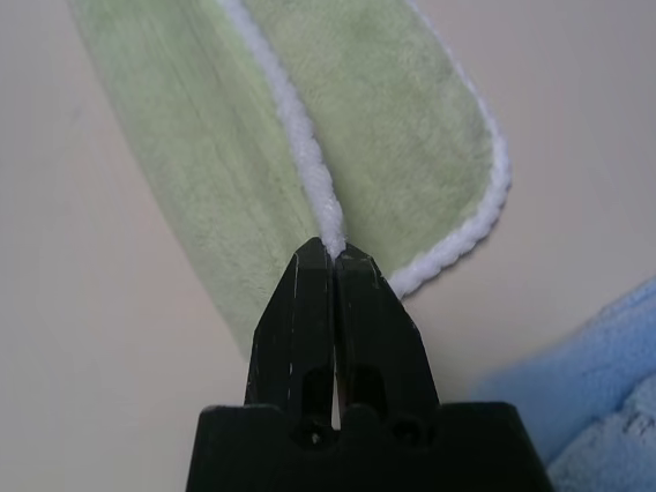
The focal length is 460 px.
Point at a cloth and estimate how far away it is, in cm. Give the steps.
Pixel: (198, 24)
Opposite edges: (138, 159), (424, 19)
Apparent size = √((424 - 138)² + (159 - 19)²) = 318 px
Physical size ≈ 12.2 cm
Distance = focal length × physical size / apparent size = 460 × 12.2 / 318 = 17.6 cm
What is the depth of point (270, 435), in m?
0.061
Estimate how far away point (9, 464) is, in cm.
13.7
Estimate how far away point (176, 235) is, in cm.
16.0
